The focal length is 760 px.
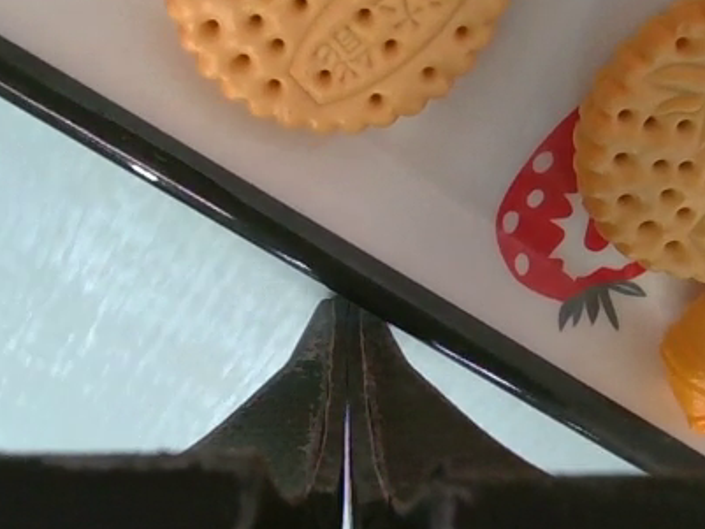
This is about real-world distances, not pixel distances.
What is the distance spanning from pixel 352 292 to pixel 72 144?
5.6cm

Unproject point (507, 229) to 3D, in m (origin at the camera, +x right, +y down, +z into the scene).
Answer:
(0.028, -0.006, 0.135)

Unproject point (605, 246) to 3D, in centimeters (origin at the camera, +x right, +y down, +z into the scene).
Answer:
(4.6, -0.3, 13.6)

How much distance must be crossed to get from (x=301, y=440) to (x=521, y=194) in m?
0.067

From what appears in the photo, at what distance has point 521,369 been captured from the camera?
148mm

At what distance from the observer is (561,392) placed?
152mm

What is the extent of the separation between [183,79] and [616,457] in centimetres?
12.0

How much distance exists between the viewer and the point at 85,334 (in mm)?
160

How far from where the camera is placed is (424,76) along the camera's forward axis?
4.26 inches

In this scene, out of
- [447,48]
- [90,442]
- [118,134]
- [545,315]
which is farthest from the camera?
[90,442]

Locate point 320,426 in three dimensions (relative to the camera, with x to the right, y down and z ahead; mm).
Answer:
(-4, 18, 87)

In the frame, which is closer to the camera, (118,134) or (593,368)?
(118,134)

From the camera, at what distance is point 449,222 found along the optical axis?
135 millimetres

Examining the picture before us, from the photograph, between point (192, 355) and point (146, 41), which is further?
point (192, 355)

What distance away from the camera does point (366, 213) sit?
13.5 centimetres

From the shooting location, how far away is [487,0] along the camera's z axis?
10.1 centimetres

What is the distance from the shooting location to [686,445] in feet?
0.538

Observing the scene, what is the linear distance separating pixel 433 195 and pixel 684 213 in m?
0.041

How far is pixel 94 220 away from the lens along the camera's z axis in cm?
14.3

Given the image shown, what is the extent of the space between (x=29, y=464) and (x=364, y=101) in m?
0.084

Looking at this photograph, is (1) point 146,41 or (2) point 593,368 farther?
(2) point 593,368

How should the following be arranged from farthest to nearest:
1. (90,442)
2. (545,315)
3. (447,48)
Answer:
1. (90,442)
2. (545,315)
3. (447,48)

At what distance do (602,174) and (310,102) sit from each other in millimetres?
47
